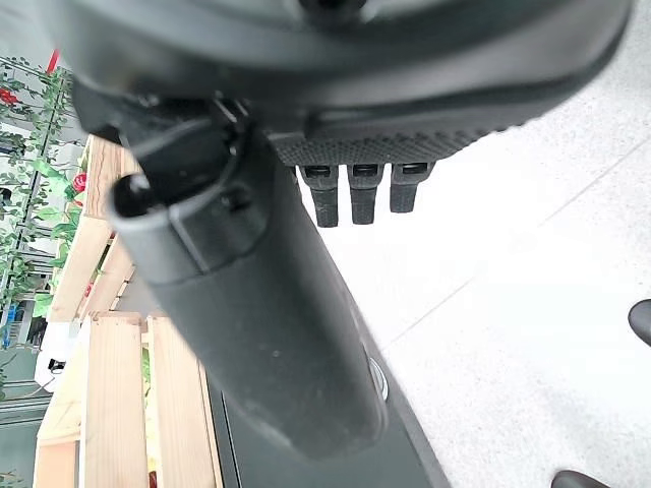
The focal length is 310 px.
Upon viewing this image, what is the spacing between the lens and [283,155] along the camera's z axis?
0.08 m

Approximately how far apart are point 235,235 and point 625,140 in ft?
2.50

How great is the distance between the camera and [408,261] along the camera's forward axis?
652 millimetres

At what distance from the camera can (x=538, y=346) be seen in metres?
0.57

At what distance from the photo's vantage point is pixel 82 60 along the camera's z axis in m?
0.05

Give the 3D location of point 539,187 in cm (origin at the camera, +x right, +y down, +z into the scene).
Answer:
(41.0, -12.7, 57.4)

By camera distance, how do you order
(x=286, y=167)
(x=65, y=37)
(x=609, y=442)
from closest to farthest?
1. (x=65, y=37)
2. (x=286, y=167)
3. (x=609, y=442)

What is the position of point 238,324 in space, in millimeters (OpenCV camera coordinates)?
(-18, 15, 66)

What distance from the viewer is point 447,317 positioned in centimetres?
63.0

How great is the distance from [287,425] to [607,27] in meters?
0.10

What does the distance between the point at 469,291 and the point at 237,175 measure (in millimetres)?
646

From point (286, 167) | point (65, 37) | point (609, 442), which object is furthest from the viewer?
point (609, 442)

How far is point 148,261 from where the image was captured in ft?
0.19

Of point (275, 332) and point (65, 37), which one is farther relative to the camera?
point (275, 332)

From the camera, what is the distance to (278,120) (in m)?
0.06

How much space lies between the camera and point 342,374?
0.277ft

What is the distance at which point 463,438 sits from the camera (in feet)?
2.03

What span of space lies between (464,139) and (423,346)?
0.64 m

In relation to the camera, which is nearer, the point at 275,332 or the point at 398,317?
the point at 275,332

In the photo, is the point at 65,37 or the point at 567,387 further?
the point at 567,387

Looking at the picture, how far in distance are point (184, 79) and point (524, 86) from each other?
0.181 ft

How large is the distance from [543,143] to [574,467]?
1.944ft

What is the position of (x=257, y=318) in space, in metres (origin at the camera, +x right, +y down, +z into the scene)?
(-0.014, 0.014, 0.066)
